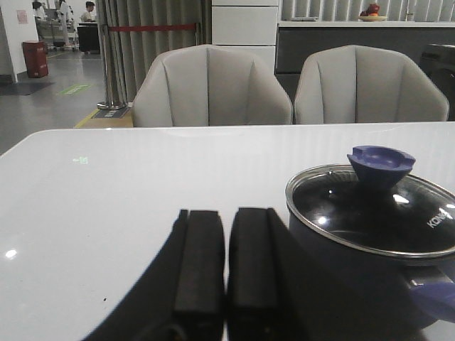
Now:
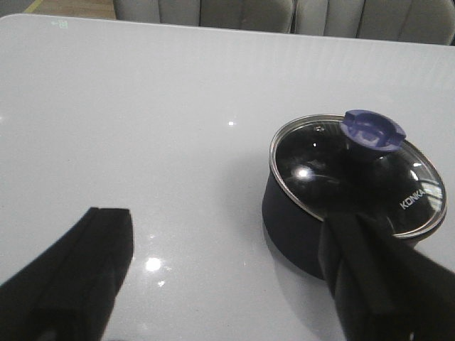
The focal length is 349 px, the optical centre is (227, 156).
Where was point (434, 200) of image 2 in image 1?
out of view
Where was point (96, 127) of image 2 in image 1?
[116, 208]
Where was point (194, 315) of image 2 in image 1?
out of view
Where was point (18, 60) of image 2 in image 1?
[45, 164]
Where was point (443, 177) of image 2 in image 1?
out of view
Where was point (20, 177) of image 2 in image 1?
[41, 255]
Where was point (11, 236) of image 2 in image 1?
[29, 309]
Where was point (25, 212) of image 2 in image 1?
[45, 286]
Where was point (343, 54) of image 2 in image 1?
[343, 135]
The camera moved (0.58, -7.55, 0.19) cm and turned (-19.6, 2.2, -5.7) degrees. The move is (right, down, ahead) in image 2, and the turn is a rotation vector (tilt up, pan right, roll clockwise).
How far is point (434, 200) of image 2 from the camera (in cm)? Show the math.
In image 1: out of view, so can't triangulate
Depth by eye ≈ 33.4 cm
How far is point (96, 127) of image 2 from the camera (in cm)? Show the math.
In image 1: (116, 208)
Lens distortion: small
With the camera's turn undone = (116, 208) rotated by (19.6, -2.2, 5.7) degrees = (101, 75)
Shift in y = 75 − 127 = -52 px
Pixels from centre = 75 − 156 = -81 px
Depth = (focal length × move down − pixels from centre × move ahead) / shift = (349 × (-7.55) − (-81) × 0.19) / (-52) = (-2634.95 − (-15.39)) / (-52) = -2619.56 / (-52) = 50.4 cm
